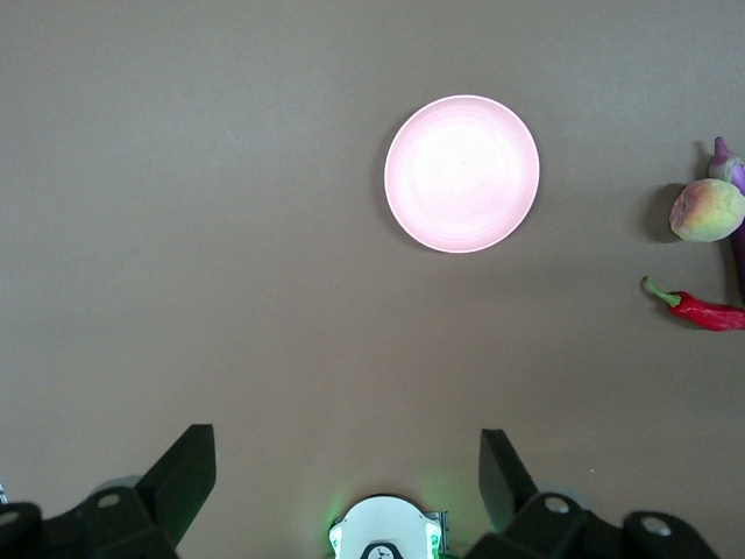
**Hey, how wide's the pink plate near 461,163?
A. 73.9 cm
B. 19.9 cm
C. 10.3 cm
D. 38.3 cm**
B

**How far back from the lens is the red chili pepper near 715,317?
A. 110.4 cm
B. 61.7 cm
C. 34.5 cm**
B

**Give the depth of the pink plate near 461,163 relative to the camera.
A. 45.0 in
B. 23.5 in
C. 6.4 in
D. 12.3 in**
B

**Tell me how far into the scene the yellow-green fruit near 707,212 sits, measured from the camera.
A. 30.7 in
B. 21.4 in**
B

